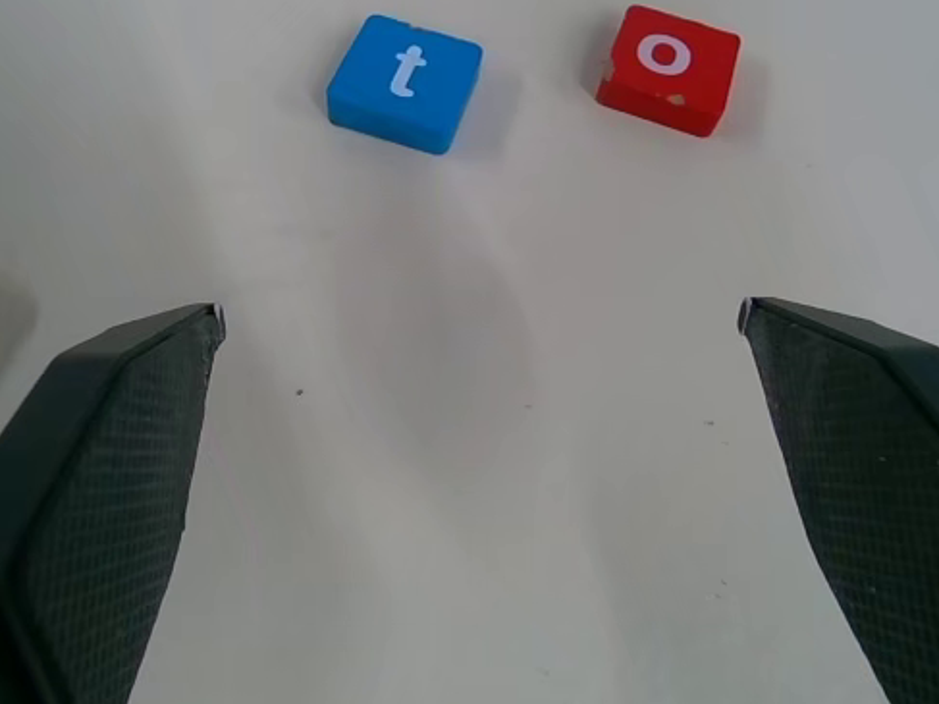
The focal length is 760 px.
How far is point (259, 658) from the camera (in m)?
0.121
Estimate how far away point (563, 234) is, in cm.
17.2
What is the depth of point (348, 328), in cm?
16.1
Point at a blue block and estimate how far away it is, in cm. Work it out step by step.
Pixel: (402, 87)
Opposite edges: (341, 65), (466, 102)
Apparent size = sqrt((466 - 341)^2 + (102 - 65)^2) = 130 px
Real size ≈ 3.2 cm
Depth = focal length * real size / apparent size = 760 * 3.2 / 130 = 18.7 cm
